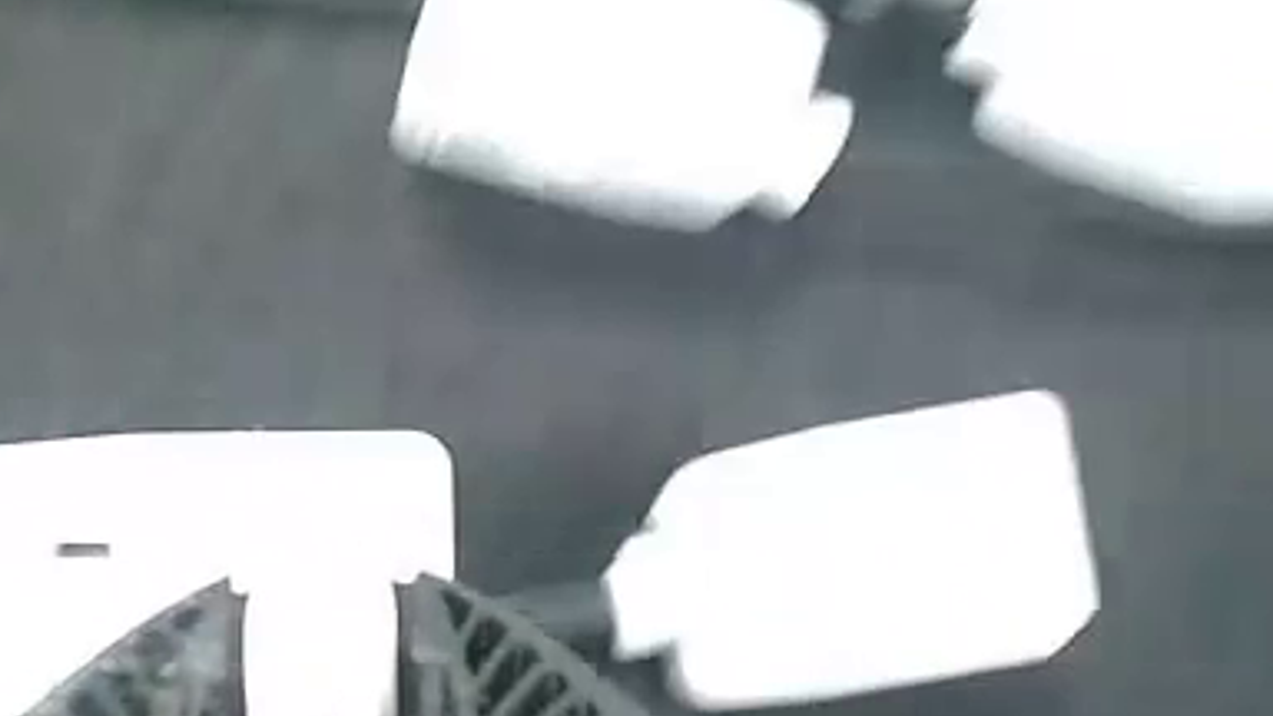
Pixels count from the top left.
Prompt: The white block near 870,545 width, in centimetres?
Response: Approximately 3.4 centimetres.

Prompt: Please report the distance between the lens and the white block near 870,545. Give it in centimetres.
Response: Approximately 18.8 centimetres.

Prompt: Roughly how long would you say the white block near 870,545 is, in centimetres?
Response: Approximately 6.0 centimetres.

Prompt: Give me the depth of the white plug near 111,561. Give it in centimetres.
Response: Approximately 13.6 centimetres.

